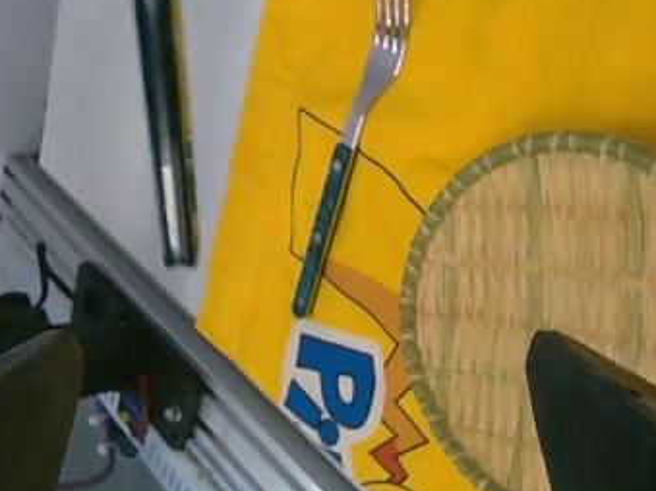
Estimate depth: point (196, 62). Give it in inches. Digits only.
21.3

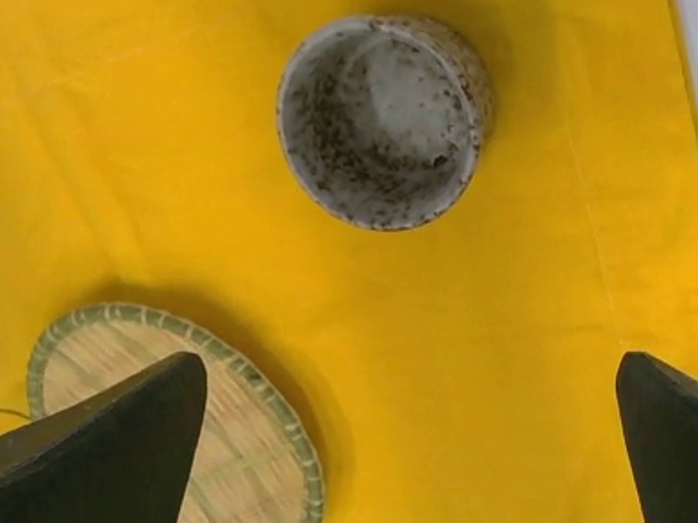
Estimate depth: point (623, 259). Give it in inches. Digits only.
10.0

